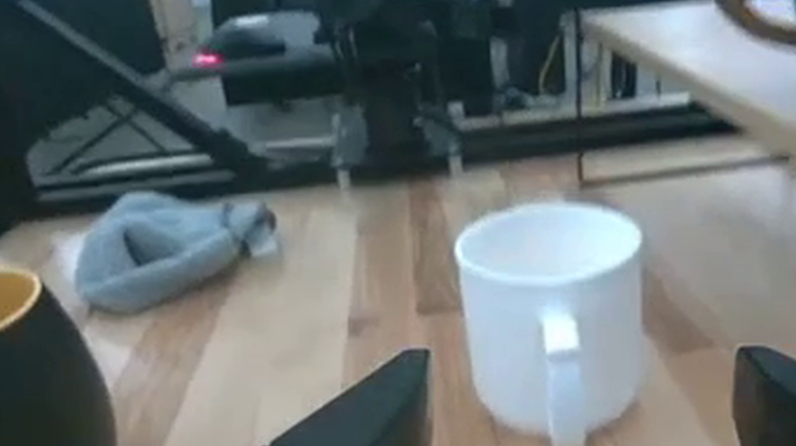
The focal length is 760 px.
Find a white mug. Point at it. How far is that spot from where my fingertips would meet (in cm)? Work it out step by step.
Where the fingertips would meet: at (585, 372), depth ≈ 10.9 cm
White mug: at (547, 253), depth ≈ 39.0 cm
Forward = object depth - fingertip depth = 39.0 - 10.9 = 28.1 cm
Right of the fingertips ≈ 0.8 cm
Down from the fingertips ≈ -1.4 cm
Total distance = √(forward² + right² + down²) = √(28.1² + 0.8² + (-1.4)²) = 28.1 cm
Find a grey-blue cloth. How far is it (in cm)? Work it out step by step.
Position in the image: (164, 241)
Opposite edges: (74, 277), (248, 203)
Apparent span = √((248 - 74)² + (277 - 203)²) = 189 px
Actual span ≈ 13.2 cm
Depth = focal length × actual span / apparent span = 760 × 13.2 / 189 = 53.1 cm
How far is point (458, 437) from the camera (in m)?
0.375
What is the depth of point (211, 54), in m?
1.062
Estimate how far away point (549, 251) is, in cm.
39.0
